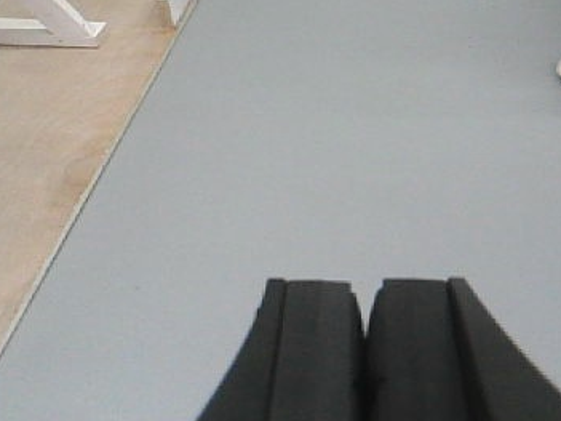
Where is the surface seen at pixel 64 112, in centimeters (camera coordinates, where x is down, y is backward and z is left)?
(-21.6, -177.5, 46.8)

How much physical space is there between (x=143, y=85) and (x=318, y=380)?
5.843 feet

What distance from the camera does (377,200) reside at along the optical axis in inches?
58.59

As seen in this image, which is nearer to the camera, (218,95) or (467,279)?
(467,279)

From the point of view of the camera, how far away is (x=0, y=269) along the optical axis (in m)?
1.429

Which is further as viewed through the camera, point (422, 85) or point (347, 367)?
point (422, 85)

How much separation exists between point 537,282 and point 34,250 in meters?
0.869

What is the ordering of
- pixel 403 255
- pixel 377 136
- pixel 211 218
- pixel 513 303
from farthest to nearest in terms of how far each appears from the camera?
pixel 377 136
pixel 211 218
pixel 403 255
pixel 513 303

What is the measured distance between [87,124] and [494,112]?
2.878 ft

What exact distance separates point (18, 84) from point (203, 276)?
0.791 meters

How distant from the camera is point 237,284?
4.477 ft

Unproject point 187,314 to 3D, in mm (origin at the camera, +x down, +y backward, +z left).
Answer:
(166, -1326, 147)

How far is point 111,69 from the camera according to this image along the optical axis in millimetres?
1900

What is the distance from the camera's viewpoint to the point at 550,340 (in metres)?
1.209

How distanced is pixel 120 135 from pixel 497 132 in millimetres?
793

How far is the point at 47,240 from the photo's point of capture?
4.825 ft

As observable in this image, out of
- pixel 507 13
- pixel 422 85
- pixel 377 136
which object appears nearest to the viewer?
pixel 377 136

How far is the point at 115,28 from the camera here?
2.053 metres

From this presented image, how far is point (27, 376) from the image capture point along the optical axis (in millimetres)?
1270

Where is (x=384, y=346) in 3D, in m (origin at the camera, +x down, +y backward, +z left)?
(0.020, -0.121, -0.016)

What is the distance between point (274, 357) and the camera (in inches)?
4.63

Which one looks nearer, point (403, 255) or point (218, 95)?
point (403, 255)

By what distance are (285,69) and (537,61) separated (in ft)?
1.974
